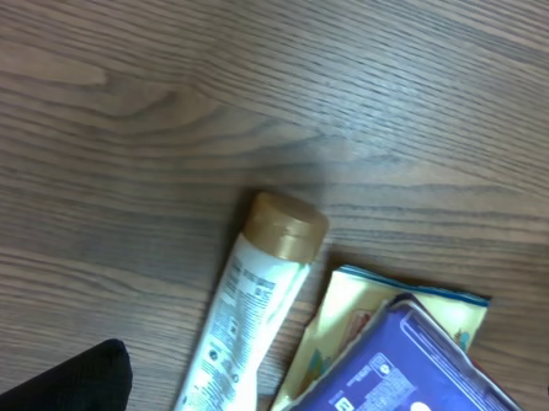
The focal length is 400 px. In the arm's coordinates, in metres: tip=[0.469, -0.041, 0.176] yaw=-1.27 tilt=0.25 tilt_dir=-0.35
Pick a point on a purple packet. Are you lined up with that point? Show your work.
Purple packet: pixel (404, 391)
Spot straight below the gripper: (294, 221)
Offset right in the image: about 0.057 m
Offset up in the image: about -0.089 m
Image right, in the arm's axes = (cos(yaw), sin(yaw)) = (cos(-1.27), sin(-1.27)) = (0.296, -0.955)
Image up, in the arm's axes = (-sin(yaw), cos(yaw)) = (0.955, 0.296)
Move = offset right * image right + offset up * image up = 0.057 * (0.296, -0.955) + (-0.089) * (0.955, 0.296) = (-0.068, -0.081) m
New position = tip + move = (0.469, -0.041) + (-0.068, -0.081) = (0.401, -0.122) m
Distance to move = sqrt((-0.068)^2 + (-0.081)^2) = 0.106 m
Lined up (within 0.02 m)? 0.106 >= 0.02, so no
